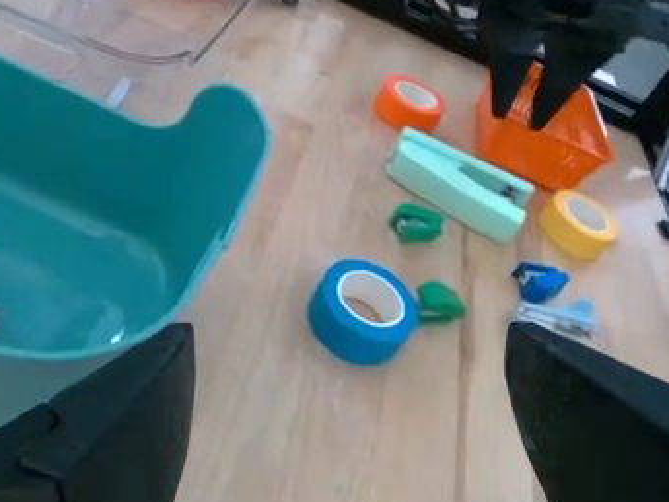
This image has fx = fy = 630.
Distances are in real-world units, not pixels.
Find the distance between the spot at pixel column 356, row 251 and the spot at pixel column 399, row 327.
About 86 mm.
I need to know which of the spot at pixel column 399, row 327 and the spot at pixel column 452, row 158 is farther from the camera.
The spot at pixel column 452, row 158.
Find the distance between the spot at pixel column 424, row 485 and the spot at pixel column 14, row 345.
About 214 mm.
How far into the scene is the spot at pixel column 648, row 355, counting from the camera?
About 483 mm.
What distance is the spot at pixel column 648, row 296 from the camera at?
About 543 mm.
What depth would a depth sensor at the camera report for the spot at pixel column 14, row 345?
About 287 mm.
